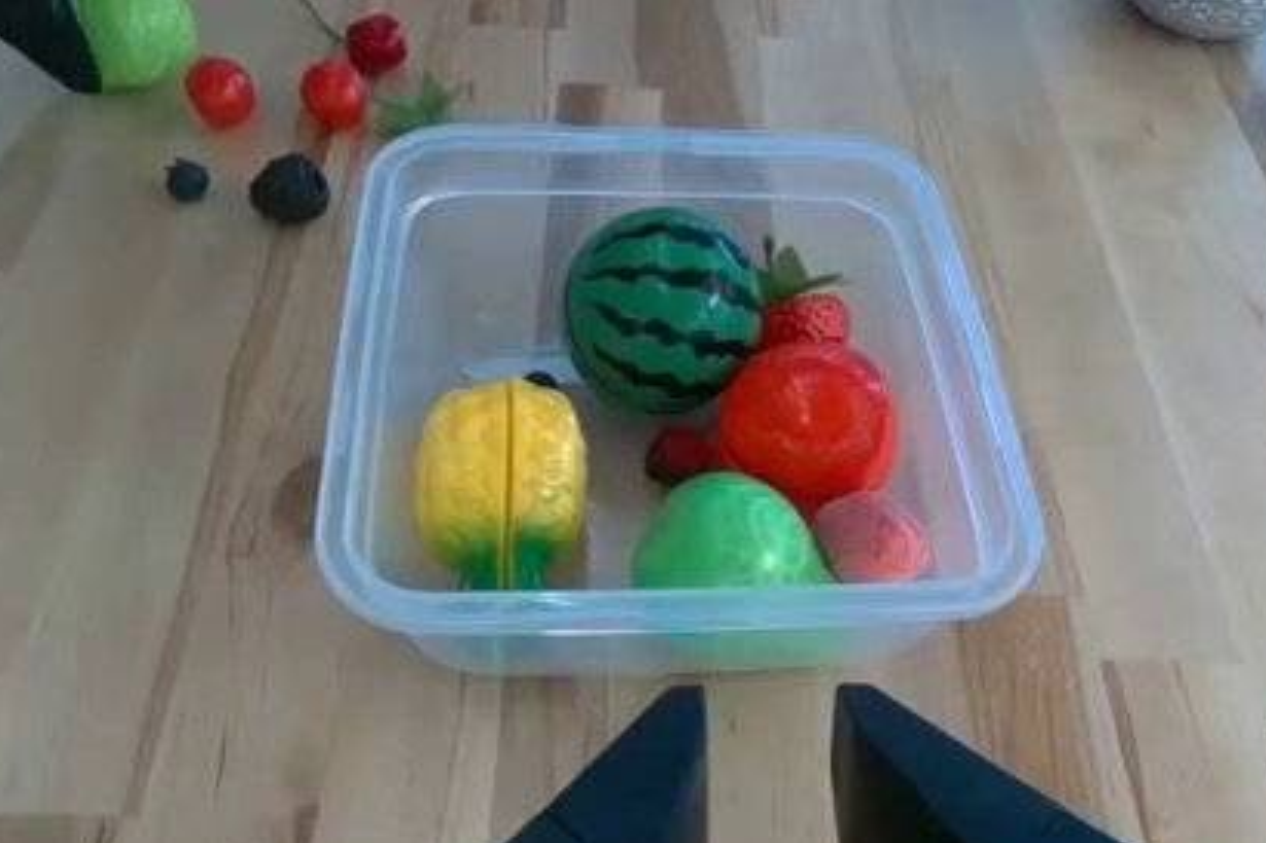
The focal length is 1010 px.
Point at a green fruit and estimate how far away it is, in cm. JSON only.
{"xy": [727, 538], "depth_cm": 25.4}
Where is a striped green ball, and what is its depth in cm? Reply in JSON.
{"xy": [659, 322], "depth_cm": 29.9}
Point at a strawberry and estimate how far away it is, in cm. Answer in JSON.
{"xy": [804, 316], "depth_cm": 32.2}
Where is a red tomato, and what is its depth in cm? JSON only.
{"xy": [220, 88], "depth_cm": 38.4}
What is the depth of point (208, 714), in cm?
27.1
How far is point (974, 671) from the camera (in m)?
0.301
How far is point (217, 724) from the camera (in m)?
0.270
